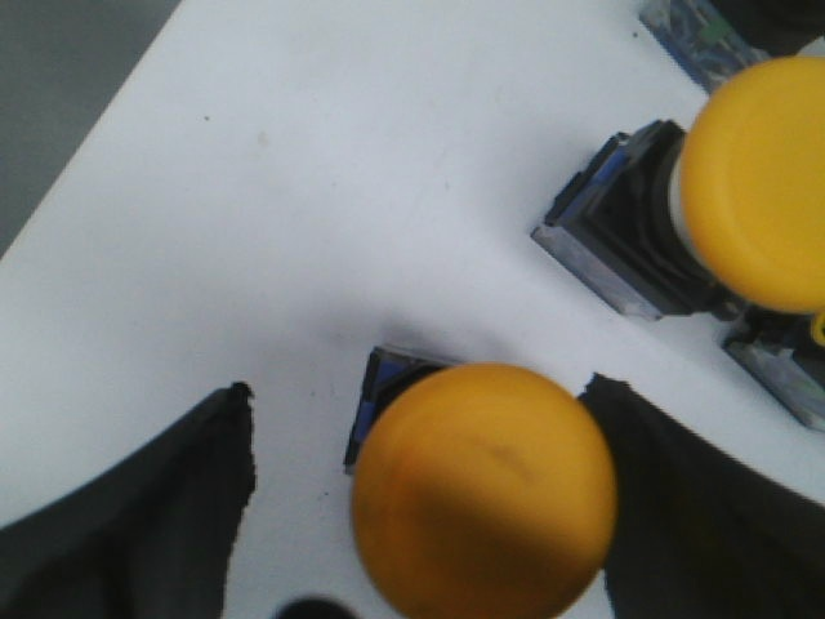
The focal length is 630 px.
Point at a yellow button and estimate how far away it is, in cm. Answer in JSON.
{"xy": [485, 484], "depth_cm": 8.8}
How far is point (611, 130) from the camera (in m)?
0.169
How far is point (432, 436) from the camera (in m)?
0.088
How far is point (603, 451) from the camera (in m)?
0.091
